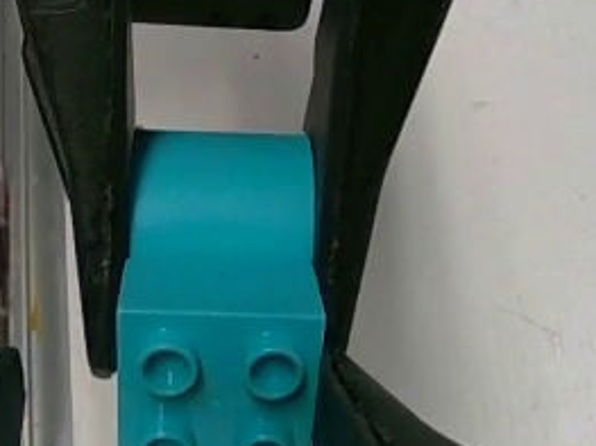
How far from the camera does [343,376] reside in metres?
0.131

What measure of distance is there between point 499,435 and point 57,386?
199 mm

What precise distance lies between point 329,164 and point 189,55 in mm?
312

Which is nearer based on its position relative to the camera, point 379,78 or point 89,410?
point 379,78

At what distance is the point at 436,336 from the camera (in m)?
0.349

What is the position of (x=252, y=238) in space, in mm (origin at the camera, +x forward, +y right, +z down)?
(150, -8, 3)

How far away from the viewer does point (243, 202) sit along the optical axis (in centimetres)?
15.2

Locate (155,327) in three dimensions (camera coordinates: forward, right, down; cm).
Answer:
(13.3, -2.2, 1.6)

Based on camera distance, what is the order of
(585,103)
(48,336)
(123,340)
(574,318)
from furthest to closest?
(48,336)
(585,103)
(574,318)
(123,340)

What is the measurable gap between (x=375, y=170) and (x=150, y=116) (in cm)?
30.7

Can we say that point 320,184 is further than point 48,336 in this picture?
No

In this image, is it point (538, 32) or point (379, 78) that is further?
point (538, 32)

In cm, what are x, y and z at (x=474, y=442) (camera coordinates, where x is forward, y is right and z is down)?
(33.0, 6.4, 8.1)

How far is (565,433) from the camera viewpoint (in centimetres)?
32.0

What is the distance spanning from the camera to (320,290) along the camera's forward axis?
151 millimetres

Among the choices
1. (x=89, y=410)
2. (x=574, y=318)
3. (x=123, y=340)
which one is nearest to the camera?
(x=123, y=340)

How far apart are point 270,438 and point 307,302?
2.2 centimetres

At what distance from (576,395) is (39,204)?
0.889 ft

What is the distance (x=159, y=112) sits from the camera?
1.431ft

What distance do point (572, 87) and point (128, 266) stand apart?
26.7 cm

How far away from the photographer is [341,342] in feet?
0.513

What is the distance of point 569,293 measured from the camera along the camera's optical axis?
1.109 ft

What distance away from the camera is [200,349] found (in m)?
0.135
